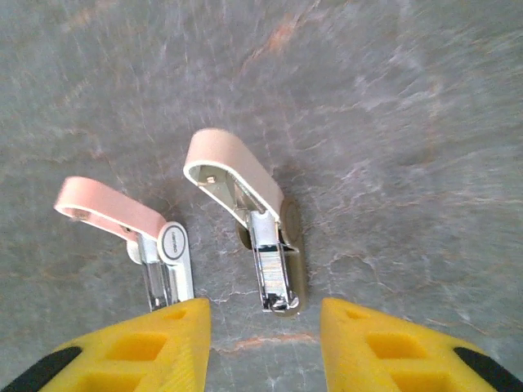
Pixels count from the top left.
Forward distance along the gripper's axis, fingertips to the beige stapler at x=261, y=237, in millimeters?
Answer:
about 67 mm
Relative to my fingertips, how far to the side is the beige stapler at x=261, y=237, in millimeters?
Answer:
left: 2 mm
How far do the arm's fingertips sit from the pale pink stapler at x=138, y=229, in millimeters?
Answer:
about 106 mm
